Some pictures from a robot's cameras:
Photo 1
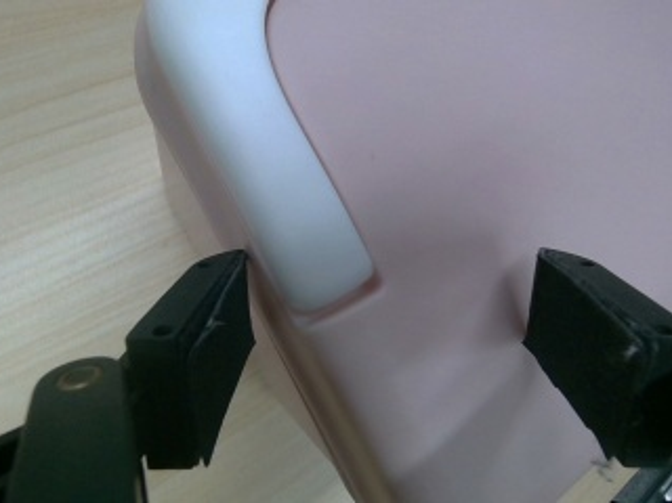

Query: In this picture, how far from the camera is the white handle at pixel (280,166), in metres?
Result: It's about 0.089 meters away.
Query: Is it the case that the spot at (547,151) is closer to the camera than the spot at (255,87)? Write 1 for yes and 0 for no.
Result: 0
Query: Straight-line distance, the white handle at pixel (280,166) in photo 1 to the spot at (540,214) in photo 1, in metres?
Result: Just about 0.073 meters.
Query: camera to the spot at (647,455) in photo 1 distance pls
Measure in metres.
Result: Maybe 0.071 meters.
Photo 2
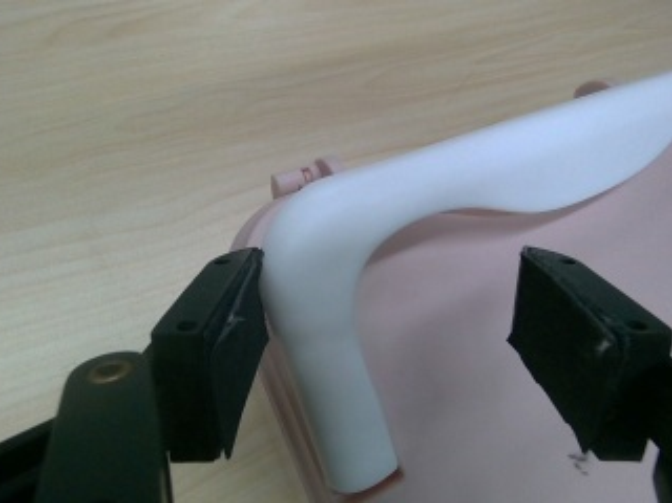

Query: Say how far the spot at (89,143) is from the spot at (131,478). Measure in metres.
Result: It's about 0.262 meters.
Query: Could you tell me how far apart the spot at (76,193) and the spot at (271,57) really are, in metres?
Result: ~0.150 meters
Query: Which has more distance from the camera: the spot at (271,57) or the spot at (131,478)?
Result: The farther one is the spot at (271,57).
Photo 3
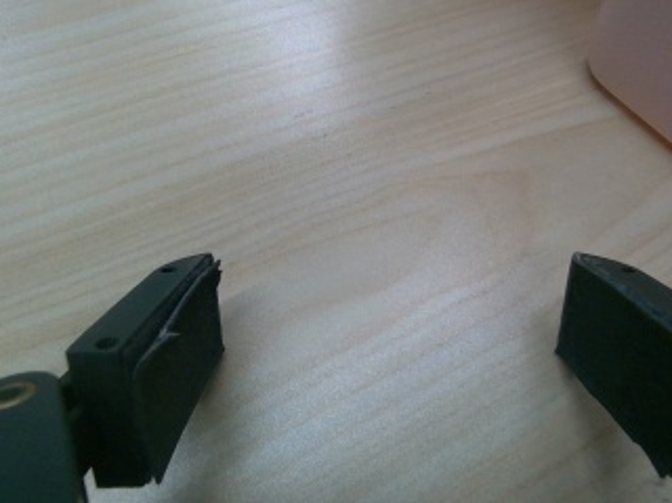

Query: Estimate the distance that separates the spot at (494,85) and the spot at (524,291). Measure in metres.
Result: Just about 0.073 meters.
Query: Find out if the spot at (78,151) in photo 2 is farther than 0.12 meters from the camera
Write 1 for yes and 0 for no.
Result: 1
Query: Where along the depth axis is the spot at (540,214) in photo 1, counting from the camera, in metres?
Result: The camera is 0.120 meters from the spot at (540,214) in photo 1.
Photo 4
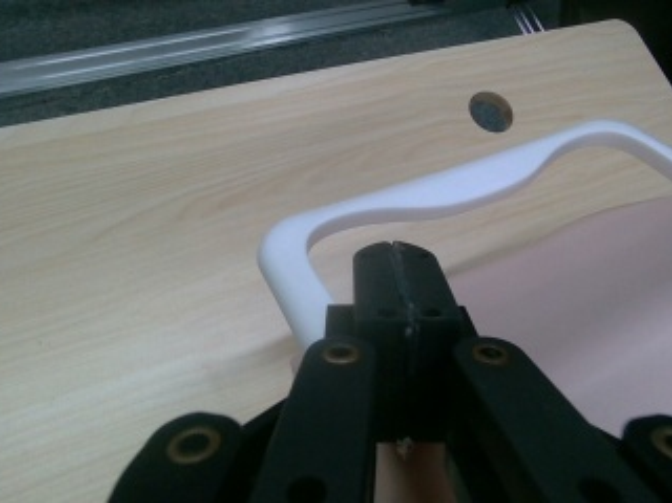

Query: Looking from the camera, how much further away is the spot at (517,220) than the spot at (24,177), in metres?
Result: 0.068 meters, approximately.
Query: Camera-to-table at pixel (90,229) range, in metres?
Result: 0.357 meters or so.
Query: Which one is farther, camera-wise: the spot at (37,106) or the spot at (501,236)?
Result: The spot at (37,106) sits farther back.
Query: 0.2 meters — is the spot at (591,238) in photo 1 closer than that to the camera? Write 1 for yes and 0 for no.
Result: 1
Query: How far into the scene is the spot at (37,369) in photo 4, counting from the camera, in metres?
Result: Close to 0.320 meters.
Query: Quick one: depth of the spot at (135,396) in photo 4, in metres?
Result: Estimated at 0.326 meters.
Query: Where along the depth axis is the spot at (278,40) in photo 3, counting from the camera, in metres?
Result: Its depth is about 0.156 meters.
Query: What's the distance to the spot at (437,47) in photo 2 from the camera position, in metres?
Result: I'd say 0.346 meters.
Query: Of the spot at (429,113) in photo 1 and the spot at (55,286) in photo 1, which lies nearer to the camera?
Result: Closer: the spot at (429,113) in photo 1
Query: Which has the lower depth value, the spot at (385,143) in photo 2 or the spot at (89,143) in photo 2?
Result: The spot at (89,143) in photo 2 is closer to the camera.
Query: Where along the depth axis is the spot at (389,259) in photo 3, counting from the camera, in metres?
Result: 0.115 meters.
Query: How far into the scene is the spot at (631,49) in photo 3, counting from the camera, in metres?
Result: 0.126 meters from the camera.
